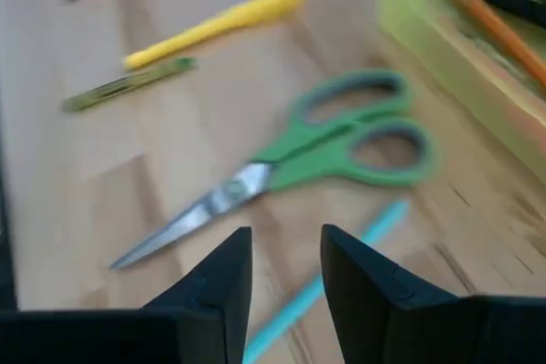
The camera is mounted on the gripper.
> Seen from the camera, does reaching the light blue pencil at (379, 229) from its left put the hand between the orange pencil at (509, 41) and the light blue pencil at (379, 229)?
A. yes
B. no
B
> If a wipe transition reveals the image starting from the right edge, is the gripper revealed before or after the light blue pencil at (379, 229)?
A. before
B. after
B
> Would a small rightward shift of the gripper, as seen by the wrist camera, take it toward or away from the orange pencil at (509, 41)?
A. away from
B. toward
B
